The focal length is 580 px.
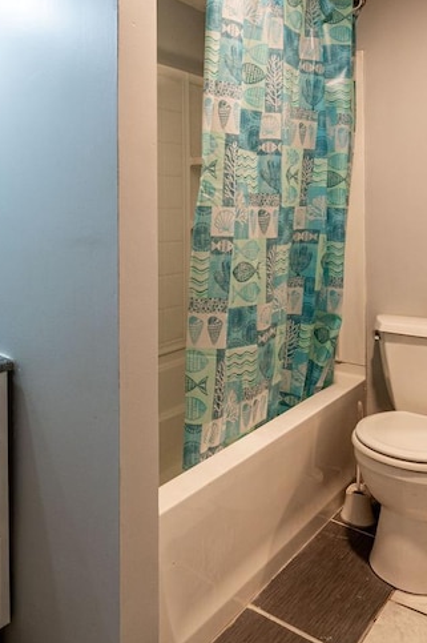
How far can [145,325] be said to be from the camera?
4.56ft

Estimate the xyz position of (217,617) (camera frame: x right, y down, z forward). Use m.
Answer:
(-0.01, 0.83, 1.89)

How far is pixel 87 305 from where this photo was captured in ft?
4.45

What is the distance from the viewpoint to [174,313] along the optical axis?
112 inches

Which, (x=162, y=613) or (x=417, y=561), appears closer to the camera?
(x=162, y=613)

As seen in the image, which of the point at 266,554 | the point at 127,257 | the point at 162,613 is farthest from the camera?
the point at 266,554

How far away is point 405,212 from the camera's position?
2.56 metres

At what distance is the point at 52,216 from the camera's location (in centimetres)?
138

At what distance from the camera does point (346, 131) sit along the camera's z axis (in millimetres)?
2349

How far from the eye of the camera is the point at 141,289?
1.36m

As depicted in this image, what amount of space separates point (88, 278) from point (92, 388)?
0.26 meters

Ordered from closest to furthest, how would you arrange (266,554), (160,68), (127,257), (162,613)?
(127,257)
(162,613)
(266,554)
(160,68)

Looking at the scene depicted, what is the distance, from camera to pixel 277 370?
7.26 feet

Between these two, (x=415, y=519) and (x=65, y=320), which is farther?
(x=415, y=519)

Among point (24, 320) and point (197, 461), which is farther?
point (197, 461)

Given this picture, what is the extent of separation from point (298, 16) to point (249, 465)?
1.57m

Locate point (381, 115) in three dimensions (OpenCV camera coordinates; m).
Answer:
(0.72, -0.91, 2.52)

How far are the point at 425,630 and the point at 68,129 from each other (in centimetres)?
178

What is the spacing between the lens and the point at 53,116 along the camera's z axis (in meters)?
1.33

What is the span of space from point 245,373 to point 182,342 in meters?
0.99

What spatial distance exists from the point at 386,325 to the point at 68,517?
1.51 meters

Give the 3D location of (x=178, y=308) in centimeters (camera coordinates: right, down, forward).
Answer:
(-18, -8, 287)

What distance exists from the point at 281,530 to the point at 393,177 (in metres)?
1.47
